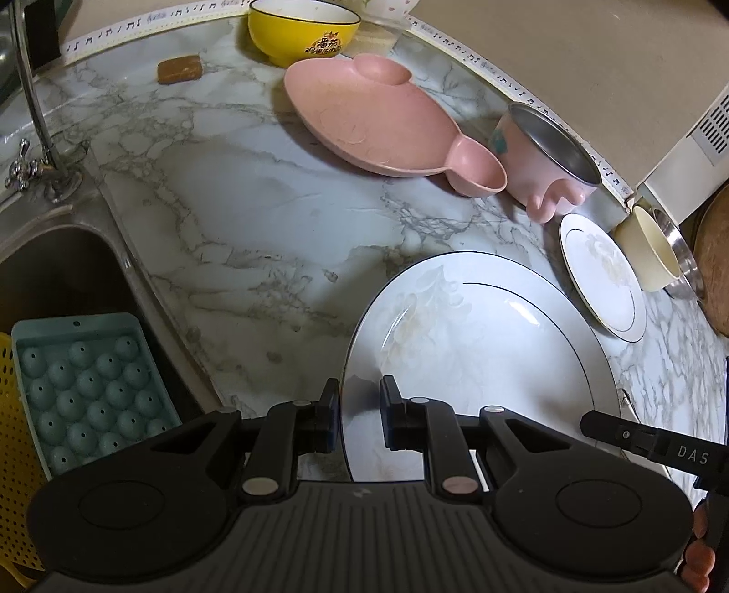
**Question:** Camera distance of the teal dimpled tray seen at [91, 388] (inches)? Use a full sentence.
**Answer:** Seen from the camera, the teal dimpled tray seen at [91, 388] lies at a depth of 8.4 inches.

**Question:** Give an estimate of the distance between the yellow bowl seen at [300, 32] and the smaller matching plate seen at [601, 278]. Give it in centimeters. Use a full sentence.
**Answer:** From the yellow bowl seen at [300, 32] to the smaller matching plate seen at [601, 278] it is 40.5 centimeters.

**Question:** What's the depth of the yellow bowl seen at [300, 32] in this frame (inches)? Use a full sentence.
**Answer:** The estimated depth of the yellow bowl seen at [300, 32] from the camera is 10.2 inches.

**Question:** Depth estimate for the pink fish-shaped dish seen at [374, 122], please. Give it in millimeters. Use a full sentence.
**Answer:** Seen from the camera, the pink fish-shaped dish seen at [374, 122] lies at a depth of 297 millimeters.

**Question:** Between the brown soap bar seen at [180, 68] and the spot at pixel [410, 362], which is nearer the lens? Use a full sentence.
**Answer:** Between the spot at pixel [410, 362] and the brown soap bar seen at [180, 68], the one closer to the camera is the spot at pixel [410, 362].

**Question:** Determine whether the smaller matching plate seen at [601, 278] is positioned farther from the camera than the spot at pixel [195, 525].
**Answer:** Yes.

